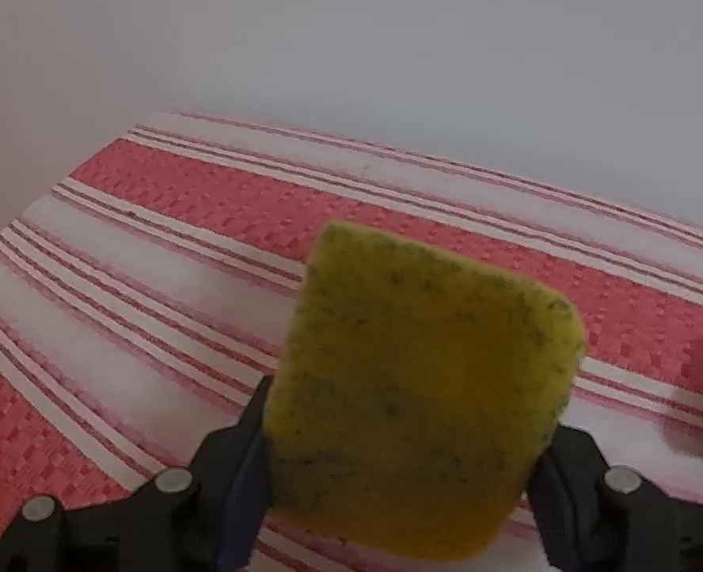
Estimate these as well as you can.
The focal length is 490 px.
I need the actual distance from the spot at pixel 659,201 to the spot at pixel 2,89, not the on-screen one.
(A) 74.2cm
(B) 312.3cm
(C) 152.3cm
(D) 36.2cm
(A)
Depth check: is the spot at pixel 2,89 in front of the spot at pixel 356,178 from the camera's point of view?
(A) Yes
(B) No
(B)
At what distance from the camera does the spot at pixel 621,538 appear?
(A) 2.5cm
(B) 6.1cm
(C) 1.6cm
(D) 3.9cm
(B)
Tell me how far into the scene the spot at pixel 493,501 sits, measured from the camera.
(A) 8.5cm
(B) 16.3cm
(A)
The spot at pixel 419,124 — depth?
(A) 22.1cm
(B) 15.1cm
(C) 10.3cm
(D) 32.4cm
(D)
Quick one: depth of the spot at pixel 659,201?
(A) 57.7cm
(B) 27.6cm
(B)
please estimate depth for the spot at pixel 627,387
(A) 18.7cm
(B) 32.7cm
(A)
